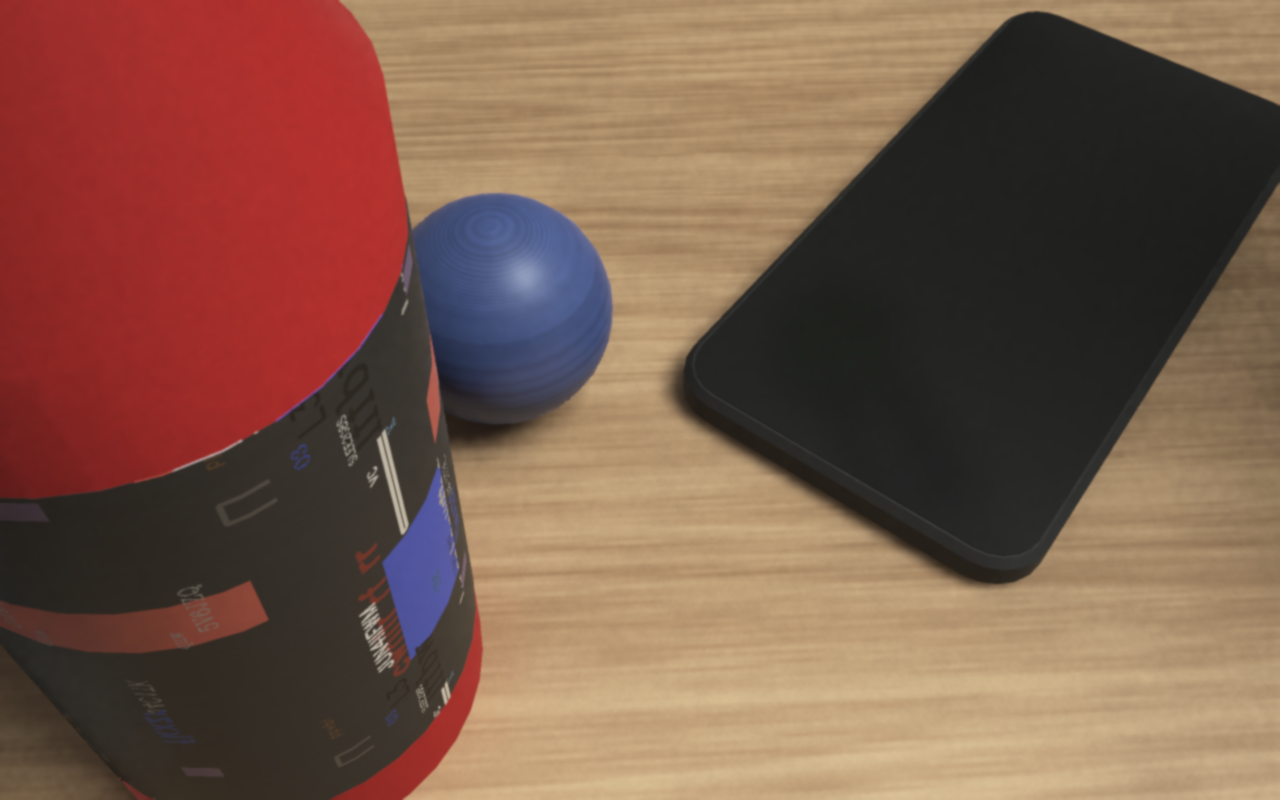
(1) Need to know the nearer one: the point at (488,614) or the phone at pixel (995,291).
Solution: The point at (488,614).
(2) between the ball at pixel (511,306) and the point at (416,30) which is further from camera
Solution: The point at (416,30).
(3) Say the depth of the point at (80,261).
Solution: 93 millimetres.
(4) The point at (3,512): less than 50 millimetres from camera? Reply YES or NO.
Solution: NO.
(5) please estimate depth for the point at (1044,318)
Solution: 245 millimetres.
